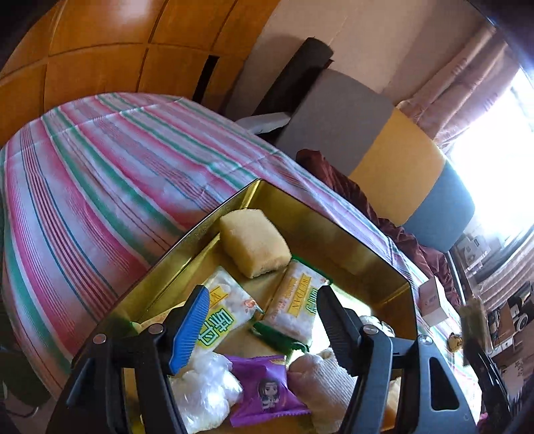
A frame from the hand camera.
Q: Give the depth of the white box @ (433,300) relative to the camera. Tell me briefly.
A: Roughly 0.29 m from the viewpoint.
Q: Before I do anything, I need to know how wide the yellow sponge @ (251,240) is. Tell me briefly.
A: Around 0.06 m across.
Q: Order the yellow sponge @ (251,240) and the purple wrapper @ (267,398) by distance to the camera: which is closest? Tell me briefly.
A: the purple wrapper
